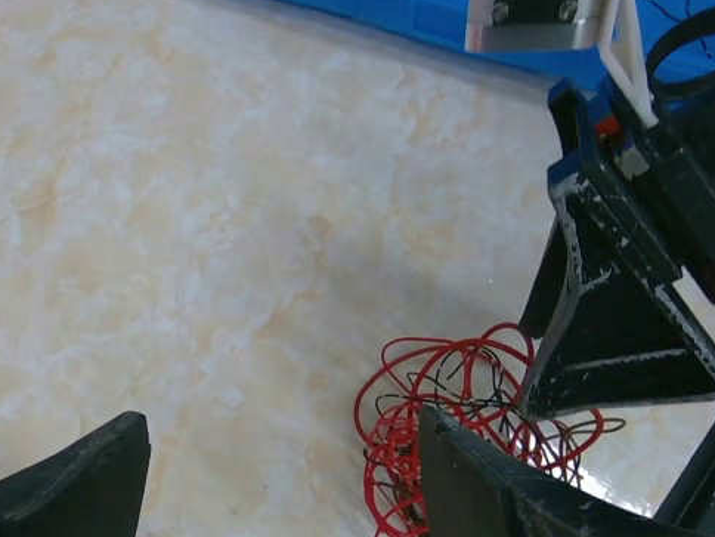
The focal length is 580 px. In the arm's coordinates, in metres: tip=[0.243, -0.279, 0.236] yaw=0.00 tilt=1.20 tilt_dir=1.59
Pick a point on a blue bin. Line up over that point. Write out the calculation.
Blue bin: at (421, 17)
Where the gripper would land: (305, 495)
Offset right in the image ≈ 0.088 m
Offset up in the image ≈ 0.324 m
Image right, in the arm's axes = (cos(yaw), sin(yaw)) = (cos(0.00), sin(0.00)) = (1.000, 0.000)
Image up, in the arm's axes = (-sin(yaw), cos(yaw)) = (0.000, 1.000)
Move = offset right × image right + offset up × image up = 0.088 × (1.000, 0.000) + 0.324 × (0.000, 1.000) = (0.088, 0.324) m
Target = tip + move = (0.243, -0.279) + (0.088, 0.324) = (0.331, 0.045) m
Distance to move = √(0.088² + 0.324²) = 0.336 m
Lined up to begin with (within 0.02 m)? 0.336 ≥ 0.02, so no
